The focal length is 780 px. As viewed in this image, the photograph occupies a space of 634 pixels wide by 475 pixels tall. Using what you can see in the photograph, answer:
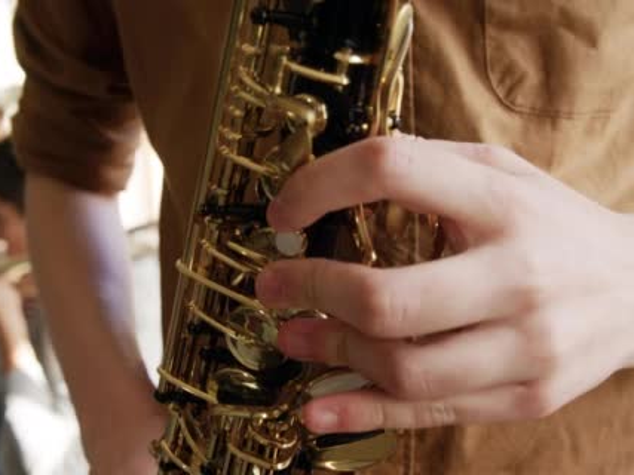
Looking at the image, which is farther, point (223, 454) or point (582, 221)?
point (223, 454)

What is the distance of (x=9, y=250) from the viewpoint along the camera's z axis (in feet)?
8.21

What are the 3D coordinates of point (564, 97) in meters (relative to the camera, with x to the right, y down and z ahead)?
(0.15, -0.09, 0.48)

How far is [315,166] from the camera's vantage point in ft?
1.18

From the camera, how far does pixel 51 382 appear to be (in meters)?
2.19

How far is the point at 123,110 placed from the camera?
30.2 inches

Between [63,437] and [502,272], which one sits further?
[63,437]

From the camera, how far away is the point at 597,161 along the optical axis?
0.50 meters

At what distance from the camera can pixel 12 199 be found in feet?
8.02

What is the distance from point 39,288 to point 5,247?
199cm

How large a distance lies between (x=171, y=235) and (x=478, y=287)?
1.32ft

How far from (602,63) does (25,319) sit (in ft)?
7.00

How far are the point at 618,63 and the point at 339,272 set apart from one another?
0.82 feet

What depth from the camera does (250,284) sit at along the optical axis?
480 mm

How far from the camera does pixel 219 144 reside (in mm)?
475

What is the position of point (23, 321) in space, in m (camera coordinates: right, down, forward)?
(-0.85, 0.24, 2.23)

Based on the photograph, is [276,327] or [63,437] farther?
[63,437]

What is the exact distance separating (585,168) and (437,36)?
0.13 meters

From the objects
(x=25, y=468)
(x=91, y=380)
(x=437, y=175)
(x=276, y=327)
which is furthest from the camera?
(x=25, y=468)

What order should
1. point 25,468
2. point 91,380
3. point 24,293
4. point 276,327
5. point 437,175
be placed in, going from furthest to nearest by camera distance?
point 24,293 > point 25,468 > point 91,380 > point 276,327 > point 437,175

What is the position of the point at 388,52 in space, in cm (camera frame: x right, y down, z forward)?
(4, -9, 39)

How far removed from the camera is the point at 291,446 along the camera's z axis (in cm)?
49

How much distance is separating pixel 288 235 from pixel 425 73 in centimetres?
13
